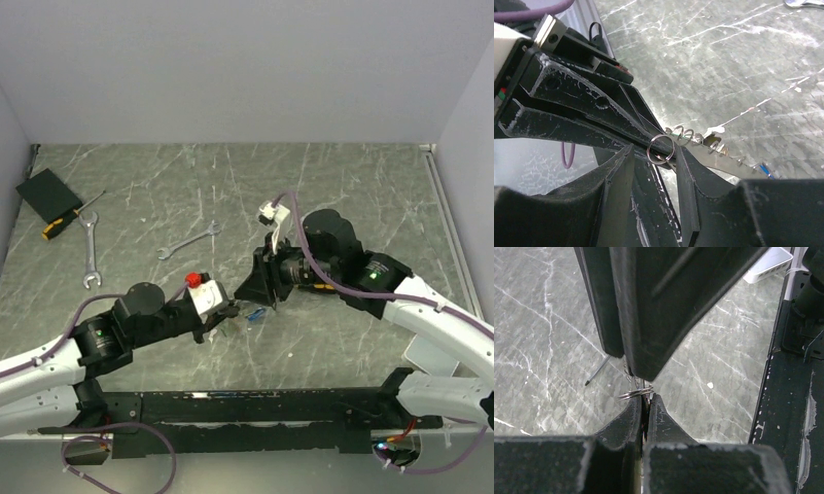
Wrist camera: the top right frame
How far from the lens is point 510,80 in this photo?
12.4cm

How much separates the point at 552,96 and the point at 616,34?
43.9 centimetres

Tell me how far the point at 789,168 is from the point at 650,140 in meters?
0.237

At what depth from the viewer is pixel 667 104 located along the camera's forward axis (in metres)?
0.417

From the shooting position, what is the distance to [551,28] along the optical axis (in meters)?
0.124

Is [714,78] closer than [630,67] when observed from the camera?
Yes

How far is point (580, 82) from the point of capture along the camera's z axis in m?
0.131

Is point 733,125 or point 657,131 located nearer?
point 657,131

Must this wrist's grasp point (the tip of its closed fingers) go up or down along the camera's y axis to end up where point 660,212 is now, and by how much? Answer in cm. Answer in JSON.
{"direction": "down", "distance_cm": 13.3}

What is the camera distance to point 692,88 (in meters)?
0.398

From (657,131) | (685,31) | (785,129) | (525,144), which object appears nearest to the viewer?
(657,131)

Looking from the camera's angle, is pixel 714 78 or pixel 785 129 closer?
pixel 785 129

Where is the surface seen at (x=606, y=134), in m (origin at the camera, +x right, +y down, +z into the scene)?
(-0.036, 0.008, 0.157)

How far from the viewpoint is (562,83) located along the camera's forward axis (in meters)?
0.126

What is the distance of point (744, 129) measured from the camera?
34.2cm

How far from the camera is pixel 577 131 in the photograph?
5.86 inches

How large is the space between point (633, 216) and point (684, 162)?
33.1 cm

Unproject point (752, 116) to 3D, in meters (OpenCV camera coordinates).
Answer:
(0.144, -0.012, 0.341)

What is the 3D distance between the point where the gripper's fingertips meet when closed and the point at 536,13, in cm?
13.9

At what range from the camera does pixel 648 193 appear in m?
0.397

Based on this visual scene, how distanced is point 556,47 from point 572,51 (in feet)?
0.047

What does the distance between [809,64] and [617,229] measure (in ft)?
1.149

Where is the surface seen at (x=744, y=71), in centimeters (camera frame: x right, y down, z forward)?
(13.9, -8.4, 36.0)

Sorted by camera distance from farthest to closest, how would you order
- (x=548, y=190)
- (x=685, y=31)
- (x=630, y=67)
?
(x=548, y=190)
(x=630, y=67)
(x=685, y=31)

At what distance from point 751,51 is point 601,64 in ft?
0.937

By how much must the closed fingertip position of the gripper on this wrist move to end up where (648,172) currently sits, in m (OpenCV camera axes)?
(-0.016, 0.071, 0.255)

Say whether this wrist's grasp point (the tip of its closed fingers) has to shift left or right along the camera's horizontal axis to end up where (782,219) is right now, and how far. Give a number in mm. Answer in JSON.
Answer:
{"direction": "right", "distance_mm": 19}
